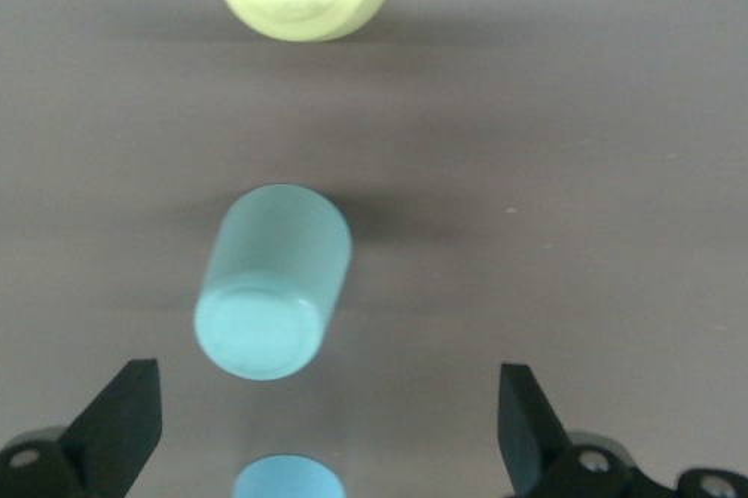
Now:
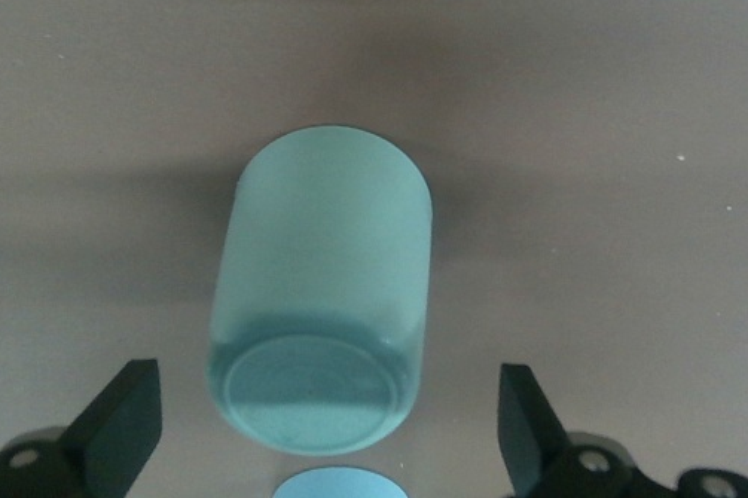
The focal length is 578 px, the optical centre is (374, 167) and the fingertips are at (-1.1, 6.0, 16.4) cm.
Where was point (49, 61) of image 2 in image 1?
[108, 139]
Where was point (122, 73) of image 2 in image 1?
[154, 147]
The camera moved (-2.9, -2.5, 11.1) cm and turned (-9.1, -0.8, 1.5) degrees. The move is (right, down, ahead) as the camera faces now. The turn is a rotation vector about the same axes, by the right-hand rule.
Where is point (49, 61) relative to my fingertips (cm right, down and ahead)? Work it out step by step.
Same point in image 1: (108, 139)
Lens distortion: small
Without the rotation = (108, 139) rotated by (9.1, 0.8, -1.5) degrees = (111, 53)
Parallax in x = 111 - 49 = 62 px
Pixels from centre = 111 - 374 = -263 px
Depth = (focal length · move right - pixels from centre · move ahead) / parallax = (578 · (-2.9) - (-263) · 11.1) / 62 = (-1676.2 - (-2919.3)) / 62 = 1243.1 / 62 = 20.0 cm
Right of the camera ≈ -11.4 cm
Down from the camera ≈ -3.7 cm
Offset = (right, down, depth) - fingertips = (-11.4, -3.7, 20.0) - (-1.1, 6.0, 16.4) = (-10.3, -9.7, 3.6) cm
If I closed now, would that point be between the fingertips? no
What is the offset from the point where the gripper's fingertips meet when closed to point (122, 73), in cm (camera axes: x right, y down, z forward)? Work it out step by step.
Same point in image 1: (154, 147)
Lens distortion: small
Without the rotation = (154, 147) rotated by (9.1, 0.8, -1.5) degrees = (158, 60)
Parallax in x = 158 - 122 = 36 px
Pixels from centre = 158 - 374 = -216 px
Depth = (focal length · move right - pixels from centre · move ahead) / parallax = (578 · (-2.9) - (-216) · 11.1) / 36 = (-1676.2 - (-2397.6)) / 36 = 721.4 / 36 = 20.0 cm
Right of the camera = (x - centre x) · depth / focal length = (122 - 374) · 20.0 / 578 = -8.7 cm
Down from the camera = (y - centre y) · depth / focal length = (73 - 167) · 20.0 / 578 = -3.3 cm
Offset = (right, down, depth) - fingertips = (-8.7, -3.3, 20.0) - (-1.1, 6.0, 16.4) = (-7.6, -9.3, 3.6) cm
If I closed now, would that point be between the fingertips? no
